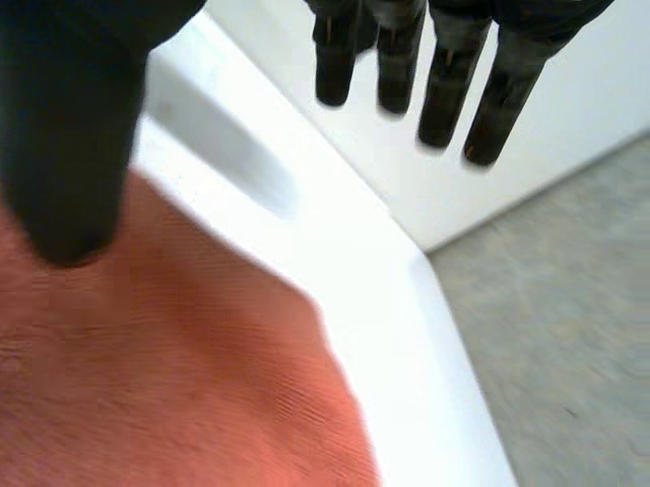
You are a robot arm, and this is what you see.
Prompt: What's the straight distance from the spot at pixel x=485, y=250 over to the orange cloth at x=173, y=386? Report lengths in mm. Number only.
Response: 674

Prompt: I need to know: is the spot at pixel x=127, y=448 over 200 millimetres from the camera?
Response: nope

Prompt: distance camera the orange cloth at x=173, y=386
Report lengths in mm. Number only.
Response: 175

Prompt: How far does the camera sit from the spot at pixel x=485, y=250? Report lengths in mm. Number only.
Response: 737

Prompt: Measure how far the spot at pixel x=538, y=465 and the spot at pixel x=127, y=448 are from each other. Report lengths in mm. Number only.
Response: 550

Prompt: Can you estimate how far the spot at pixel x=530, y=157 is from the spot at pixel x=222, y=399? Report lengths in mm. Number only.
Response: 657

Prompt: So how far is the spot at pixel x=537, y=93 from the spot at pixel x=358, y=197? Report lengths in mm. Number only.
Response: 314

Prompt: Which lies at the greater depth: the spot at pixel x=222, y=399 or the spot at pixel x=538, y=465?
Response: spot at pixel x=538, y=465

